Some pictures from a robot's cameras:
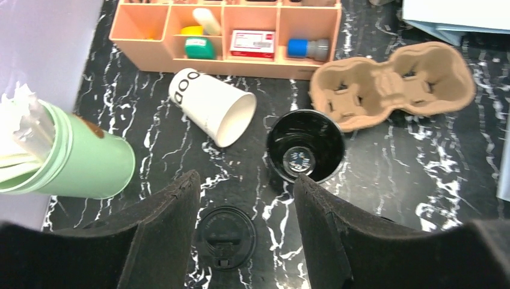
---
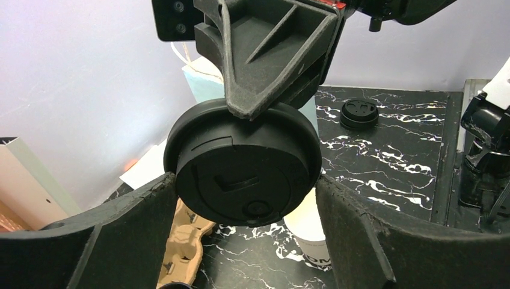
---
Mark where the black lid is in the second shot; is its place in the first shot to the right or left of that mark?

Left.

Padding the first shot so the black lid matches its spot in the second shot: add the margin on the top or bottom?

Bottom.

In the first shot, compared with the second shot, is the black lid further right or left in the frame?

Left.

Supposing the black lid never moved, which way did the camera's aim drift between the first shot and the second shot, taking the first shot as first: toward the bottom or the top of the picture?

The bottom.

